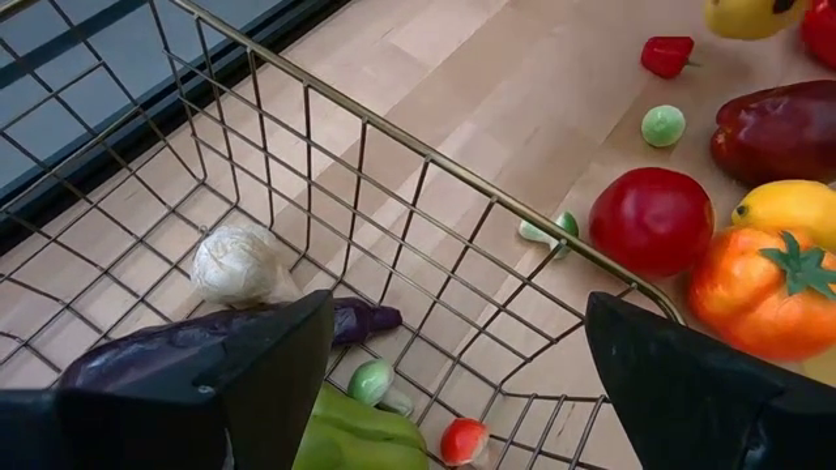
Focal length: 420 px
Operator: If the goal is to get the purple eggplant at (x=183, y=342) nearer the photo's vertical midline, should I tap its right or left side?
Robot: left
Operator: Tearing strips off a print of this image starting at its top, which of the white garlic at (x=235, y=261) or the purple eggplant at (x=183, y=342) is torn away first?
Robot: the white garlic
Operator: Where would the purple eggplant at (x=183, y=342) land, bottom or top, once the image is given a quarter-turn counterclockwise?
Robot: bottom
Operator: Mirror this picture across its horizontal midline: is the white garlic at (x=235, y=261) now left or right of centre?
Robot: left
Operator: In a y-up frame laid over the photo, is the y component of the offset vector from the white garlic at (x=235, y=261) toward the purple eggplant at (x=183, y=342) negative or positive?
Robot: negative
